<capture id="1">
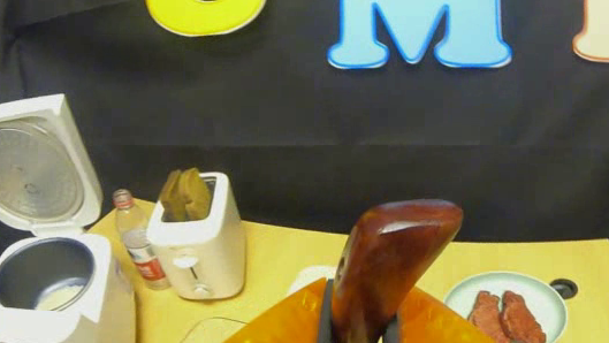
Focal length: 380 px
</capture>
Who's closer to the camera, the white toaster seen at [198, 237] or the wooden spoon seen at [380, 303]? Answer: the wooden spoon
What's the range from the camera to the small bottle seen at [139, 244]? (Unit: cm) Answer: 54.9 cm
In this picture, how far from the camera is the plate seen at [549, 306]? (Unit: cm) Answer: 43.3 cm
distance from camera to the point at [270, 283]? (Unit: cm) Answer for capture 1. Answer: 61.6 cm
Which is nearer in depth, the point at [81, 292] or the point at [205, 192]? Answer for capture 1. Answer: the point at [81, 292]
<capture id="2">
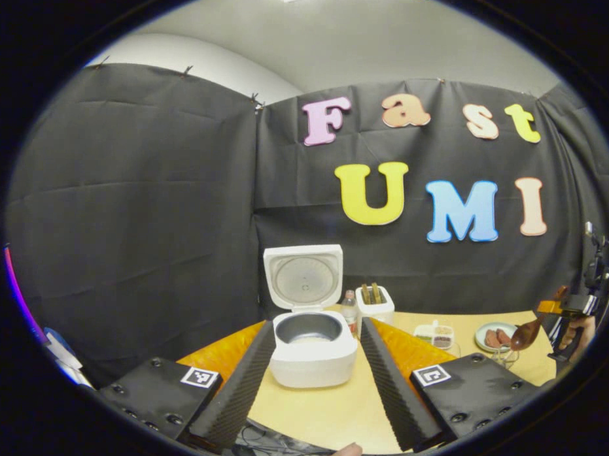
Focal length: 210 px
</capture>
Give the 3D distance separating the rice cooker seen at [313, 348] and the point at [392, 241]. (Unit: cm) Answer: 68.5 cm
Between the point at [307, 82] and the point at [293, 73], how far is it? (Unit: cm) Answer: 30.8 cm
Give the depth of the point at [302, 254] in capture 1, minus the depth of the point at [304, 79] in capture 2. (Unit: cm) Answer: -169.5 cm
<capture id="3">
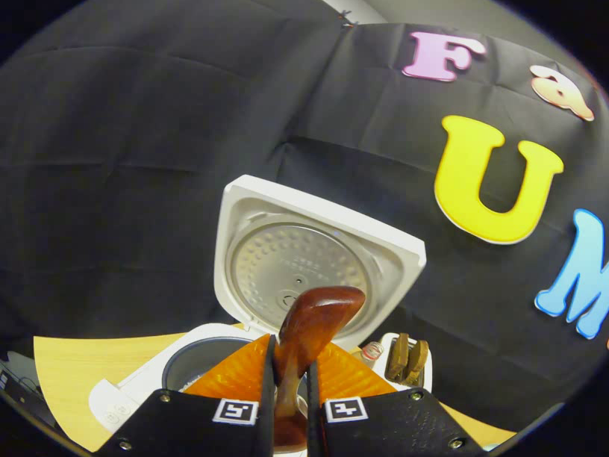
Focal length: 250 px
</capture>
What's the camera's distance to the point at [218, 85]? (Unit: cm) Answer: 63.4 cm
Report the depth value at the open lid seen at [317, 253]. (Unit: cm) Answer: 25.0 cm
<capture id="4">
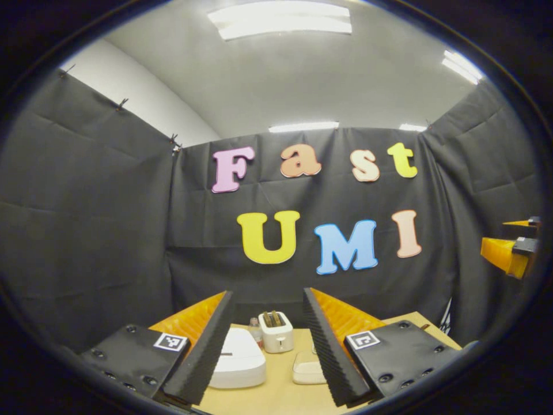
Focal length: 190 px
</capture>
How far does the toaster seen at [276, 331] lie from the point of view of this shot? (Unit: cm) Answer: 61.6 cm
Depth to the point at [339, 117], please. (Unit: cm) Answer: 268.1 cm
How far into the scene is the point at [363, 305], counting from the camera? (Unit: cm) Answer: 87.4 cm
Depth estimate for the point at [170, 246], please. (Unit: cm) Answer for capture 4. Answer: 109.6 cm
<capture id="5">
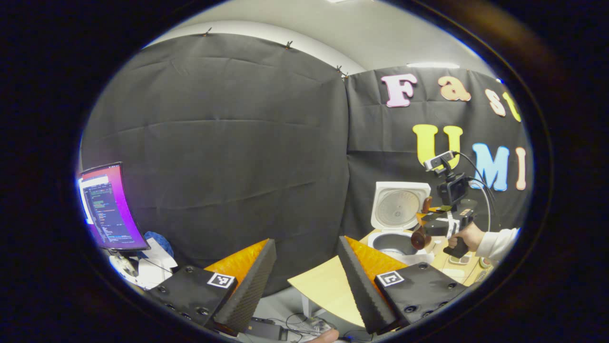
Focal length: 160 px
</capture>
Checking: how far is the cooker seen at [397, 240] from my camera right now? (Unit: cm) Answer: 56.3 cm
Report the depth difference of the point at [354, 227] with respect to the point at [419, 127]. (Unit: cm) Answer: 45.5 cm
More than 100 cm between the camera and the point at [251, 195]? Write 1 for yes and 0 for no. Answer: 0
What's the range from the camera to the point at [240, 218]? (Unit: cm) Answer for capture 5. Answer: 68.5 cm
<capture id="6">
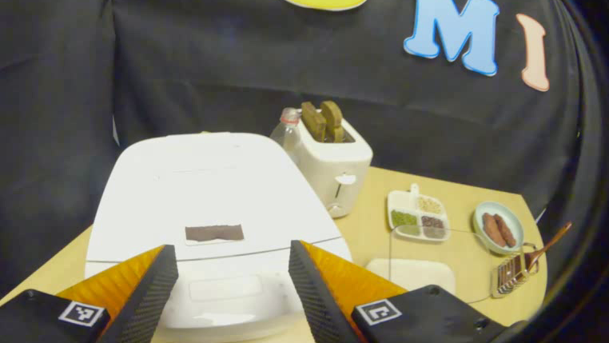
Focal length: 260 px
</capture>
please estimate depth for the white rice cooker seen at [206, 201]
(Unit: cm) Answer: 24.8 cm
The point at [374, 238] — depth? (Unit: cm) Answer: 51.4 cm
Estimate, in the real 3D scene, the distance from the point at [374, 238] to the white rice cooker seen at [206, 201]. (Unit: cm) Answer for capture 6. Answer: 38.8 cm
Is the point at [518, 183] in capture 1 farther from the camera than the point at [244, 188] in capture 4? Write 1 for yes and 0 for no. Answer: 0
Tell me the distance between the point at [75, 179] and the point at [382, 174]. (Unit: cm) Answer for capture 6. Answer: 99.3 cm
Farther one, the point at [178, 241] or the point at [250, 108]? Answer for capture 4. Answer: the point at [250, 108]
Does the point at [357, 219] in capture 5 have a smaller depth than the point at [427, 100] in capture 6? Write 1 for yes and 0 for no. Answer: 0
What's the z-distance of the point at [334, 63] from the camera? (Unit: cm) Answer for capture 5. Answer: 176.7 cm
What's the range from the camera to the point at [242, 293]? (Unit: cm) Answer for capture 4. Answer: 97.7 cm
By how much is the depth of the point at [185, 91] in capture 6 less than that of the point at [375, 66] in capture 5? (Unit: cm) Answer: 138.2 cm
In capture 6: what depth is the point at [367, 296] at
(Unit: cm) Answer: 9.6 cm
